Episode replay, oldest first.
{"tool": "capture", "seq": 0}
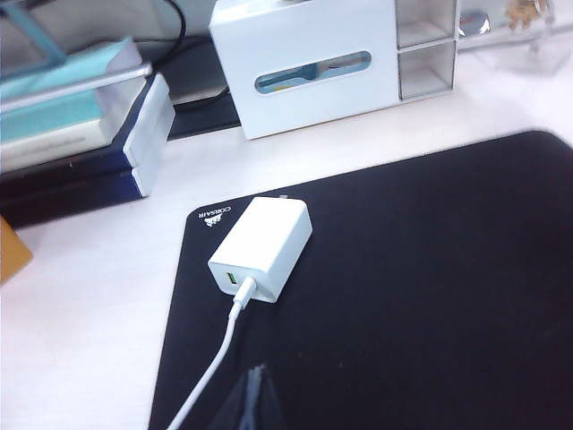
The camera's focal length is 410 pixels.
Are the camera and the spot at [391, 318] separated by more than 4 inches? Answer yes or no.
yes
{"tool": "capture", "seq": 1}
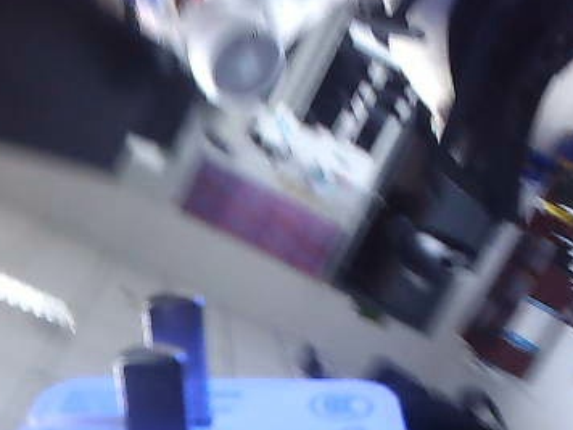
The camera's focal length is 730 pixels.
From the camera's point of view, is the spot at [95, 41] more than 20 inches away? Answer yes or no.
yes
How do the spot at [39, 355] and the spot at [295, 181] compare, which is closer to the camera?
the spot at [39, 355]
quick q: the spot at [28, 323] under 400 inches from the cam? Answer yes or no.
yes
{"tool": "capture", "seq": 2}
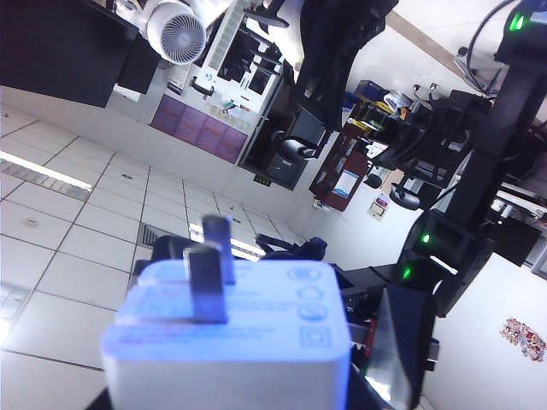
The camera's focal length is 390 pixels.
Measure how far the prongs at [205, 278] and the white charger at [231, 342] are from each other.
0.5 inches
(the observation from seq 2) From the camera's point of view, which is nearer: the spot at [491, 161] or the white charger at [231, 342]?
the white charger at [231, 342]
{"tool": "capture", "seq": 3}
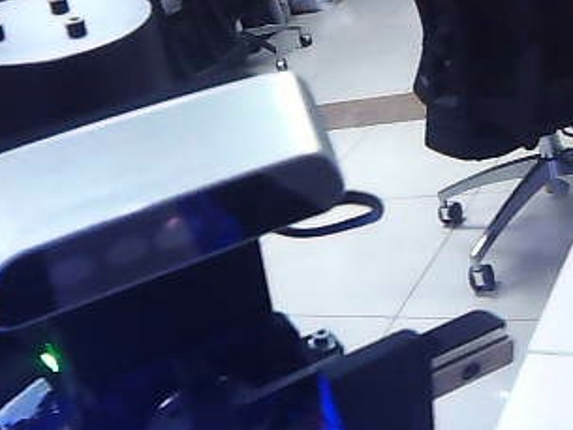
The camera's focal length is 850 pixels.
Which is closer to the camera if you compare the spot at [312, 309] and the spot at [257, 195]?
the spot at [257, 195]
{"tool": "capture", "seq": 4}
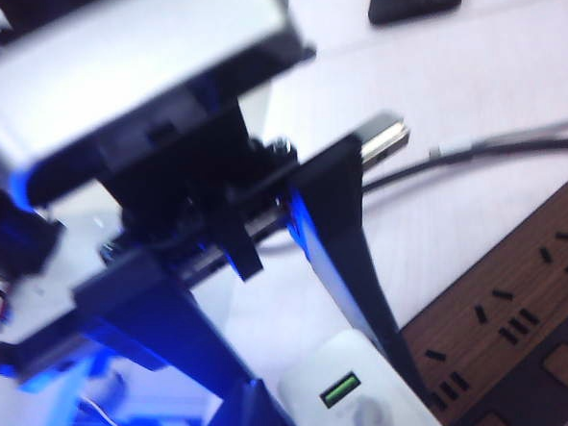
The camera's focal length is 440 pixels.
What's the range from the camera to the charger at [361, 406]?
4.8 inches
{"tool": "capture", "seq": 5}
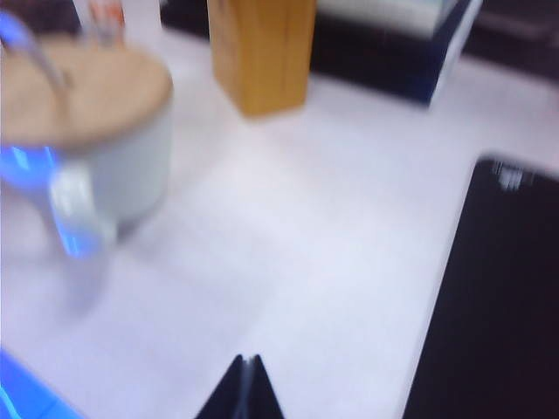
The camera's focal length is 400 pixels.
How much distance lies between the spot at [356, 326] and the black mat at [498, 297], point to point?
3.3 inches
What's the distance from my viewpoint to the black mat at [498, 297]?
8.7 inches
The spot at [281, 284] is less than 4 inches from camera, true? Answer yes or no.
no
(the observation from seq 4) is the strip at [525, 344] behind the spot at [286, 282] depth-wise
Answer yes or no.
no
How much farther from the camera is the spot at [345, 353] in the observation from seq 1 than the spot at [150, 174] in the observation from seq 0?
237.4 inches
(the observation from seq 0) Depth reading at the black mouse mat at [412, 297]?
9.6 inches
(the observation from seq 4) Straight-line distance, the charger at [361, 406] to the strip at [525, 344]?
4.3 inches
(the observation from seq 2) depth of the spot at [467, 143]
107.3 inches
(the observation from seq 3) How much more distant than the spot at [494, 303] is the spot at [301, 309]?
11.3 inches
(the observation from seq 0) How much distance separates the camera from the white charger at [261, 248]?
10.3 inches
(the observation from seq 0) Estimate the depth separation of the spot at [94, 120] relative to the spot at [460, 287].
6.3 inches
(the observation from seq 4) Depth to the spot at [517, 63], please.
12.9 inches
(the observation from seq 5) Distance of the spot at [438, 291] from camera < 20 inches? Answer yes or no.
yes
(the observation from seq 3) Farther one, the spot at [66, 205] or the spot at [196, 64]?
the spot at [196, 64]
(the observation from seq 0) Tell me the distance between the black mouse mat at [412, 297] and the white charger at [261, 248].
3.8 inches
